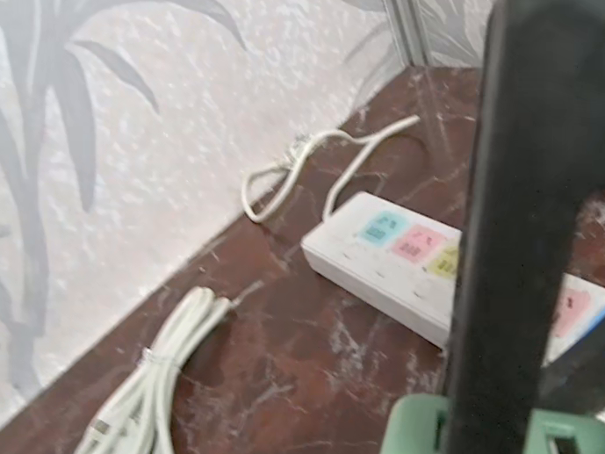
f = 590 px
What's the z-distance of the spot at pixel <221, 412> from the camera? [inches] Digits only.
17.6
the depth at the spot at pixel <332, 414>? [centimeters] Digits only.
40.2
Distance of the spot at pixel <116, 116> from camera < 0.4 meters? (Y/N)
N
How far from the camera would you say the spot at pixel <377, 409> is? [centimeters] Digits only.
38.8
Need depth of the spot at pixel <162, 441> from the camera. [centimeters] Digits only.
41.9
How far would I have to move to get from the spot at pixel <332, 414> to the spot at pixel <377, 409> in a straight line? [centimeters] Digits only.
3.3
